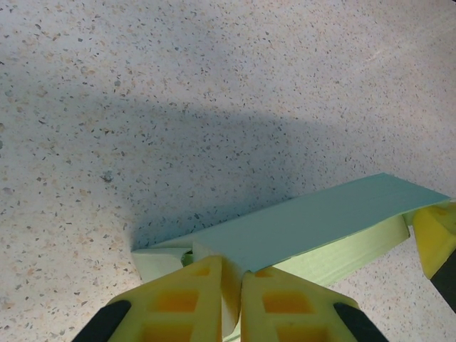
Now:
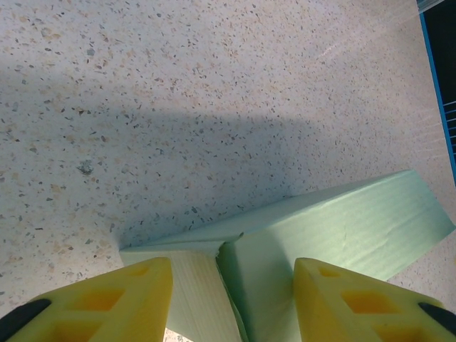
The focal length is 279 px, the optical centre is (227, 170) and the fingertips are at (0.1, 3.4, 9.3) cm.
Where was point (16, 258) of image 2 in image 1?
[51, 245]
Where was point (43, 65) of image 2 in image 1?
[80, 96]
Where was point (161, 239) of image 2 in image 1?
[164, 238]
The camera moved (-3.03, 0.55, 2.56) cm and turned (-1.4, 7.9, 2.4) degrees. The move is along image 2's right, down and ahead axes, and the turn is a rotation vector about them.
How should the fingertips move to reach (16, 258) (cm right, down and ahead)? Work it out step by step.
Match in image 1: (51, 245)
Lens distortion: small
With the camera's turn undone = (51, 245) rotated by (1.4, -7.9, -2.4) degrees = (-3, 254)
Disparity in x = -3 − 16 = -19 px
Pixels from centre = -3 − 227 = -230 px
Depth = (focal length × move right − pixels from centre × move ahead) ÷ disparity = (279 × (-3.03) − (-230) × 2.56) ÷ (-19) = (-845.37 − (-588.8)) ÷ (-19) = -256.57 ÷ (-19) = 13.5 cm
Right of the camera ≈ -10.4 cm
Down from the camera ≈ 4.3 cm
Offset = (right, down, depth) − fingertips = (-10.4, 4.3, 13.5) − (0.1, 3.4, 9.3) = (-10.5, 0.9, 4.2) cm
Between the fingers? no
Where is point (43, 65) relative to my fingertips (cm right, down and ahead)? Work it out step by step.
Match in image 1: (80, 96)
Lens distortion: small
With the camera's turn undone = (80, 96) rotated by (1.4, -7.9, -2.4) degrees = (22, 89)
Disparity in y = 89 − 65 = 24 px
Pixels from centre = 89 − 170 = -81 px
Depth = (focal length × move down − pixels from centre × move ahead) ÷ disparity = (279 × 0.55 − (-81) × 2.56) ÷ 24 = (153.45 − (-207.36)) ÷ 24 = 360.81 ÷ 24 = 15.0 cm
Right of the camera ≈ -10.1 cm
Down from the camera ≈ -5.7 cm
Offset = (right, down, depth) − fingertips = (-10.1, -5.7, 15.0) − (0.1, 3.4, 9.3) = (-10.2, -9.1, 5.7) cm
Between the fingers? no
